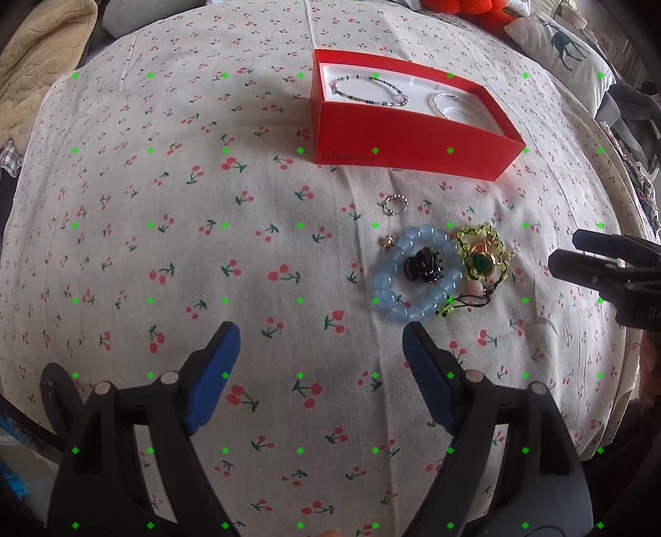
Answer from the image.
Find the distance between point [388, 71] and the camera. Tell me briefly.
Roughly 6.4 inches from the viewpoint.
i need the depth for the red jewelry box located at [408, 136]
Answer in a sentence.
I'd estimate 5.6 inches.
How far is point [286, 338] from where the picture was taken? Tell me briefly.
Depth: 5.0 inches.
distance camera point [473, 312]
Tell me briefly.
About 5.4 inches from the camera.
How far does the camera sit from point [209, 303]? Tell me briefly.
Approximately 5.1 inches.
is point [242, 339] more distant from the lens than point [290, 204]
No.
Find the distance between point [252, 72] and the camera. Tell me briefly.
Approximately 7.8 inches.
